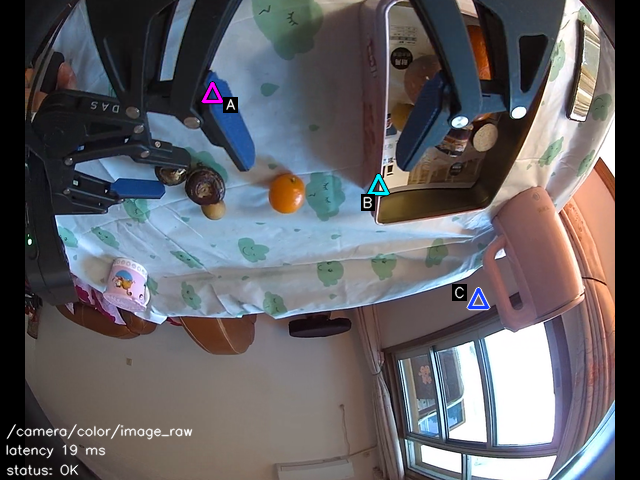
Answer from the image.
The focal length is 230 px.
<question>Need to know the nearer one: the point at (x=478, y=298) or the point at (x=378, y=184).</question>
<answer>The point at (x=378, y=184).</answer>
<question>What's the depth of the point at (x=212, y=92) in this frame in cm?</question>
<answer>6.2cm.</answer>
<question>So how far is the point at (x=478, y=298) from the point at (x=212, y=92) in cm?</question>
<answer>143.1cm.</answer>
